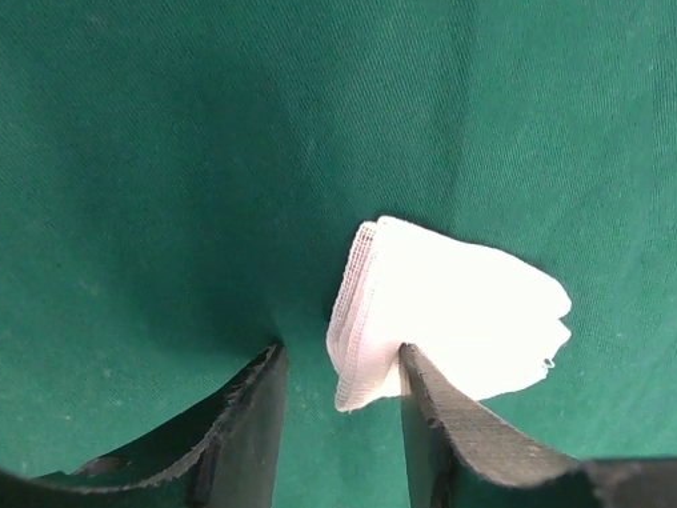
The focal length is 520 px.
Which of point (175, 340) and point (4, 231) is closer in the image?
point (4, 231)

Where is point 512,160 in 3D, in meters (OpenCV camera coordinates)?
(0.045, -0.024, 0.133)

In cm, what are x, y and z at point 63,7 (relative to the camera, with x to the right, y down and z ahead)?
(-4.8, -4.3, 9.5)

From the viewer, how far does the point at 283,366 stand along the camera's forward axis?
137 millimetres

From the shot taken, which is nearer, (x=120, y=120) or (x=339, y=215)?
(x=120, y=120)

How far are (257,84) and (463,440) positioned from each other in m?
0.08

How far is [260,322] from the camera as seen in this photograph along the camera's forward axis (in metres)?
0.14

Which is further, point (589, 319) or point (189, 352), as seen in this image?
point (589, 319)

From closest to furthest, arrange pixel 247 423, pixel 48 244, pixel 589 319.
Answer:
pixel 247 423 < pixel 48 244 < pixel 589 319

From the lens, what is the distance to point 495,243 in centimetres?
14.5

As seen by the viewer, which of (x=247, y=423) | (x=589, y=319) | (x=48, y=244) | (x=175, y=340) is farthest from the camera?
(x=589, y=319)

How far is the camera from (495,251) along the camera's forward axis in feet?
0.48

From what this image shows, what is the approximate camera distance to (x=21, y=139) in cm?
10.5

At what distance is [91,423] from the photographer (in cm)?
14.5

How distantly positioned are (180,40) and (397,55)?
0.145 feet

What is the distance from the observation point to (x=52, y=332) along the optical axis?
128 mm

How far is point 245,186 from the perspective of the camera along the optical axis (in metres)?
0.12

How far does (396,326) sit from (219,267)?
0.162ft

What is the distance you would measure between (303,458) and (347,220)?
0.09 meters

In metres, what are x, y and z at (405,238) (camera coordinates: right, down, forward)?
(0.017, -0.004, 0.134)

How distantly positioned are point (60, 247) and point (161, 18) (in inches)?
2.13

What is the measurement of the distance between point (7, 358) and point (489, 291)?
12.5 centimetres

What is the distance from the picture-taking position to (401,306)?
5.47 inches
